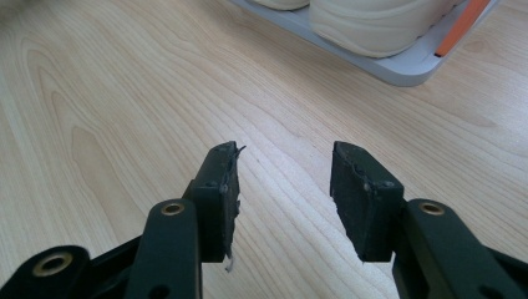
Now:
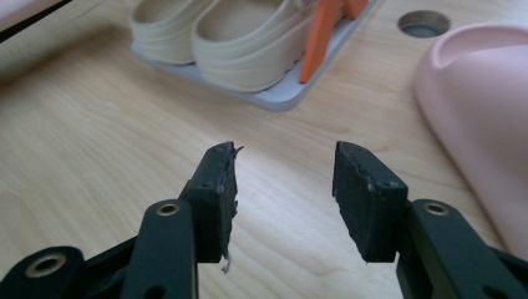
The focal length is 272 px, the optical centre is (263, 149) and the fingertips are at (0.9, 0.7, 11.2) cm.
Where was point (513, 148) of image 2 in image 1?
out of view
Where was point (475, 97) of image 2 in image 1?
out of view
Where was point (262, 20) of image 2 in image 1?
out of view
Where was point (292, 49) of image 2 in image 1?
[437, 10]
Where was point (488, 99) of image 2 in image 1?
out of view
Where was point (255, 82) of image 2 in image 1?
[383, 46]
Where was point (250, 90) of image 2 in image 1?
[374, 54]
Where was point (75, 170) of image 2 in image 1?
[151, 114]
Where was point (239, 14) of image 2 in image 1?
out of view
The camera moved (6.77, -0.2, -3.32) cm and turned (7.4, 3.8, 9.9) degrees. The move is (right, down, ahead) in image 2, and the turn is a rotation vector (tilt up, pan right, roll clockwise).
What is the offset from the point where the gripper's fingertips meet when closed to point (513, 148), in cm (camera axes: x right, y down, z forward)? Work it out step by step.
Match in image 1: out of view, so can't triangulate
Estimated depth ~ 14.4 cm
Right of the camera ~ 13.4 cm
Down from the camera ~ 0.0 cm
Offset = (right, down, depth) - fingertips = (13.4, 0.0, 14.4) - (0.9, 0.7, 11.2) = (12.5, -0.7, 3.2) cm
Between the fingers? no
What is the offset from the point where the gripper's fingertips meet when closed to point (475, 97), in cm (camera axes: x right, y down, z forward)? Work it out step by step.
Match in image 1: out of view, so can't triangulate
Estimated depth ~ 16.4 cm
Right of the camera = (x - centre x) * depth / focal length = (475 - 263) * 16.4 / 272 = 12.8 cm
Down from the camera = (y - centre y) * depth / focal length = (97 - 149) * 16.4 / 272 = -3.1 cm
Offset = (right, down, depth) - fingertips = (12.8, -3.1, 16.4) - (0.9, 0.7, 11.2) = (11.9, -3.8, 5.2) cm
Between the fingers? no
